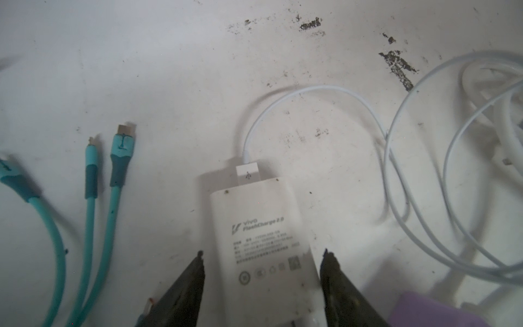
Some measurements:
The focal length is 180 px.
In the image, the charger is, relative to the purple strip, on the left.
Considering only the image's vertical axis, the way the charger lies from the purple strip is up.
